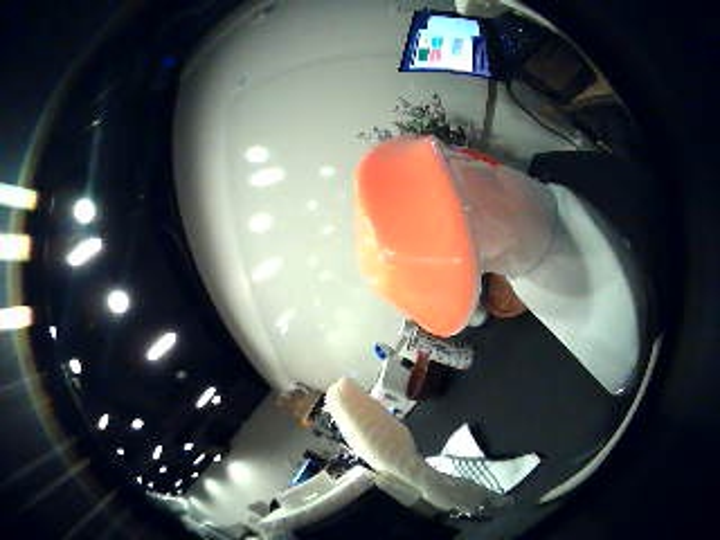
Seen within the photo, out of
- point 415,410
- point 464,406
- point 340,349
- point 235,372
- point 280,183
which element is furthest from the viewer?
point 235,372

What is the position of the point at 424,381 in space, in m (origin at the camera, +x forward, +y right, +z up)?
(0.417, 0.187, -0.332)

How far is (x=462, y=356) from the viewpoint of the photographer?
0.37 m

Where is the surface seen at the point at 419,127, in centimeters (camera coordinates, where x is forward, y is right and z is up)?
(29.6, 13.3, 31.1)

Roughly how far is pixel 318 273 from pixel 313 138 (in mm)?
669

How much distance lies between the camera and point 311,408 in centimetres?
182.2

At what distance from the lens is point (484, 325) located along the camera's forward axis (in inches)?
14.93

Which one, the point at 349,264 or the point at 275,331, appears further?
the point at 275,331

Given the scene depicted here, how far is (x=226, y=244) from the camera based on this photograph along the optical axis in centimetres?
164.3

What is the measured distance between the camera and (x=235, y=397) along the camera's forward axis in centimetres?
343.1

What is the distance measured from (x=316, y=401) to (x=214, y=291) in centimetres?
255.2

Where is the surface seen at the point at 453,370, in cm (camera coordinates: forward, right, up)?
(43.5, 29.1, -32.1)

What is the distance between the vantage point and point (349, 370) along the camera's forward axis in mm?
1343

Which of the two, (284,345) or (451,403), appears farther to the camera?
(284,345)

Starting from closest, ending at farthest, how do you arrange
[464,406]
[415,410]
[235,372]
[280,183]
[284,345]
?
[464,406], [415,410], [280,183], [284,345], [235,372]

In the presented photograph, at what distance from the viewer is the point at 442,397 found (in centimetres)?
40.9

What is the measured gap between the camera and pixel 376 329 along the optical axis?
0.95 meters

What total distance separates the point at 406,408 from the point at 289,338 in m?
1.32

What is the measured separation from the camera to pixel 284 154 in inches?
26.50

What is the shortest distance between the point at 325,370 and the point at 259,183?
1720mm

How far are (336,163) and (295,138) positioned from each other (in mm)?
249

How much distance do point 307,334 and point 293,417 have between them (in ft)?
18.20

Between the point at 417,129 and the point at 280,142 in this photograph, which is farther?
the point at 280,142
